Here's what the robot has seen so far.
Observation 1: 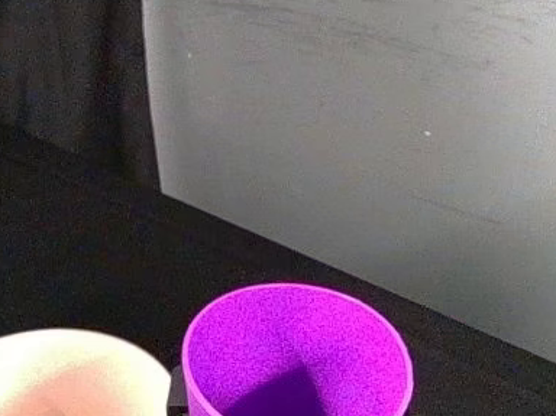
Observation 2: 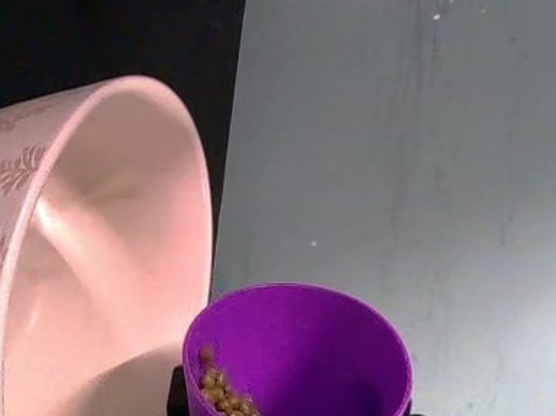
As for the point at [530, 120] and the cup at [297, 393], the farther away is the point at [530, 120].
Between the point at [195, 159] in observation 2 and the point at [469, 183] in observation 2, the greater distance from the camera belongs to the point at [469, 183] in observation 2.
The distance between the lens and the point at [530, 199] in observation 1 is 27 inches.
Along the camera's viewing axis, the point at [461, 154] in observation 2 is 29 inches out.
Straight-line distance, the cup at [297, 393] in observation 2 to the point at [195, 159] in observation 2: 4 inches.
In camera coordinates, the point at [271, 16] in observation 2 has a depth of 32 inches.
